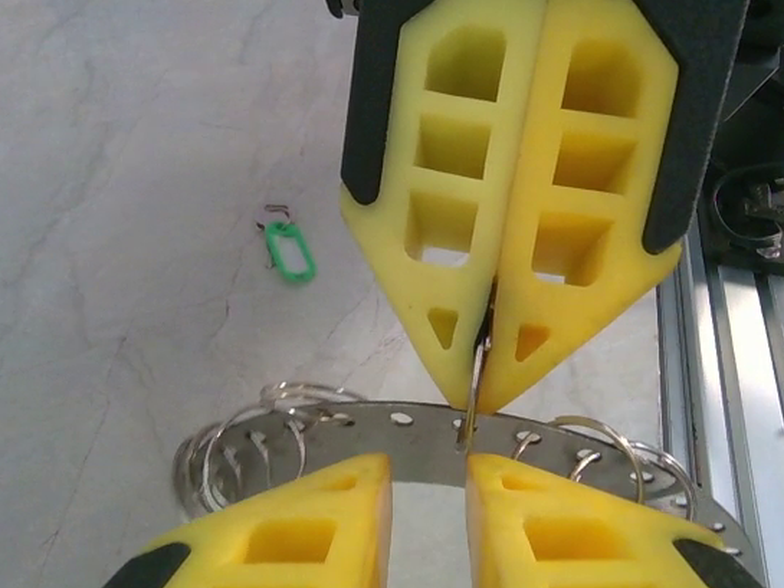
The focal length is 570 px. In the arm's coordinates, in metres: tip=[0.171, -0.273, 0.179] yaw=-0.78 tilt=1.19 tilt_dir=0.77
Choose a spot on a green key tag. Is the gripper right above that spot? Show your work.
Green key tag: at (289, 247)
Going straight down, the gripper lands: below the picture
Gap right in the picture ≈ -0.077 m
Gap up in the picture ≈ 0.204 m
Picture right, in the arm's axes = (cos(yaw), sin(yaw)) = (cos(-0.78), sin(-0.78)) = (0.711, -0.703)
Picture up, in the arm's axes = (-sin(yaw), cos(yaw)) = (0.703, 0.711)
Move = gap right · picture right + gap up · picture up = -0.077 · (0.711, -0.703) + 0.204 · (0.703, 0.711) = (0.089, 0.199) m
Target = tip + move = (0.171, -0.273) + (0.089, 0.199) = (0.260, -0.074) m
Distance to move = √(0.089² + 0.199²) = 0.218 m
Lined up (within 0.02 m)? 0.218 ≥ 0.02, so no
